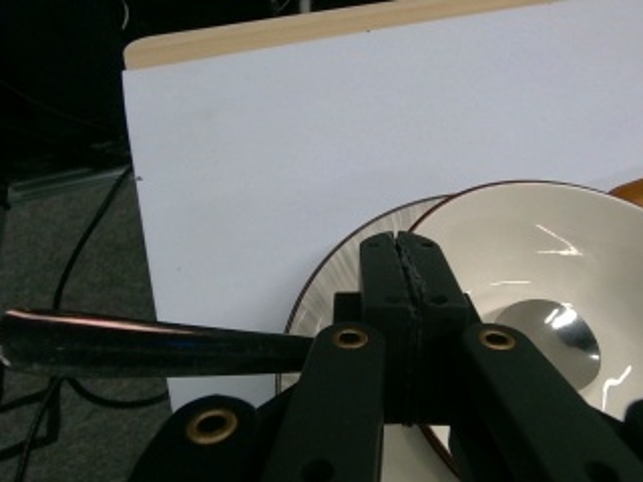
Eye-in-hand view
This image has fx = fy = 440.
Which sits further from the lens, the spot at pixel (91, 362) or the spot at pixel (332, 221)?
The spot at pixel (332, 221).
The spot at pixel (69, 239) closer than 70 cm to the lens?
No.
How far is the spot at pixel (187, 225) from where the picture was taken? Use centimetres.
24.9 cm.
